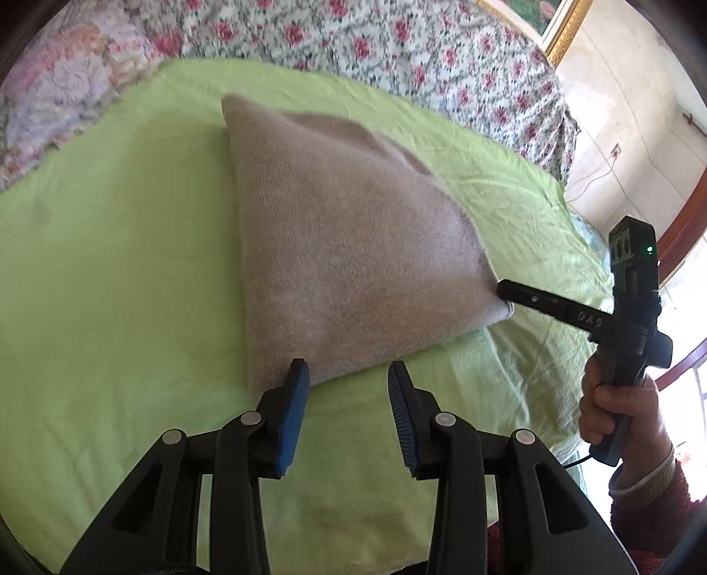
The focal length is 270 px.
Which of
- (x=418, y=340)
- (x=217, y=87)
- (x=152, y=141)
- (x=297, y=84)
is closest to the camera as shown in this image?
(x=418, y=340)

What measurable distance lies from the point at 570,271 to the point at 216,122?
2.103 feet

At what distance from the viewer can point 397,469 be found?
136 mm

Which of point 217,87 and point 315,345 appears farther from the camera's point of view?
point 217,87

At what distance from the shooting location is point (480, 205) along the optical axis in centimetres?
41.3

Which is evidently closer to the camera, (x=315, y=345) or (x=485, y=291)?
(x=315, y=345)

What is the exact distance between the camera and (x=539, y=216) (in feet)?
1.654

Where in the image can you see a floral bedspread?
[397,48]

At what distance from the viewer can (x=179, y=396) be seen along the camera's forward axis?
0.379ft

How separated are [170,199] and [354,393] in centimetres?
20.8

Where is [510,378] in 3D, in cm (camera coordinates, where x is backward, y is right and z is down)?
(-21.0, 14.8, 7.5)

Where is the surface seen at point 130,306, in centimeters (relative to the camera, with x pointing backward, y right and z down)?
(-12.7, -13.4, 0.6)

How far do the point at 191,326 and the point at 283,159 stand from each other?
0.406 feet

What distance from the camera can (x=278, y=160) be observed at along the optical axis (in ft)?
0.537

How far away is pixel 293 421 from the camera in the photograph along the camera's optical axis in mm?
82

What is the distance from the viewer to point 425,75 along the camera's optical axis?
447 mm

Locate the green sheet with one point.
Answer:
(110, 265)

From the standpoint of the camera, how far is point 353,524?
10.9cm

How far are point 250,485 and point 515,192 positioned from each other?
27.14 inches

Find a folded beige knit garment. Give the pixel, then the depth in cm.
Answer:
[344, 265], 15.7 cm
